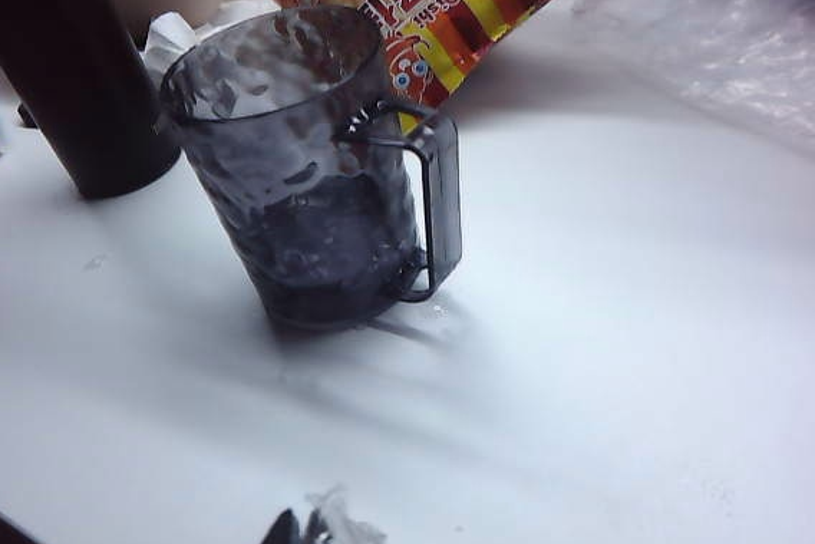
From the image, estimate how long the grey dimpled cup really is. Answer in centimeters. Round it.
Answer: Around 12 cm
